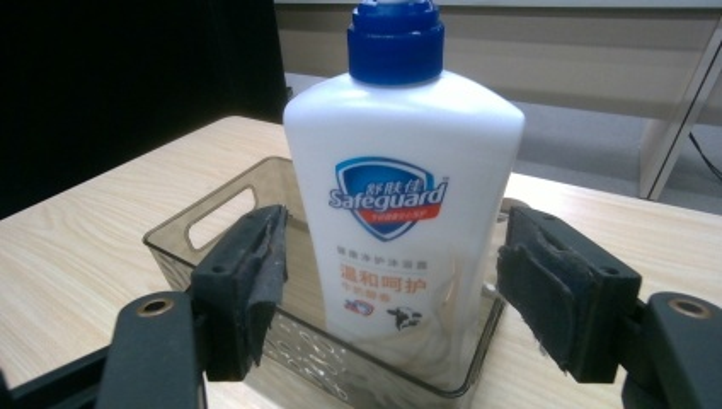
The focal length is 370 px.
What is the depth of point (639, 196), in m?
1.355
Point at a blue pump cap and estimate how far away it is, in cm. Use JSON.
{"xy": [397, 28], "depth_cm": 12.5}
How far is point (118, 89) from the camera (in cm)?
119.6
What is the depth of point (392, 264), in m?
0.172
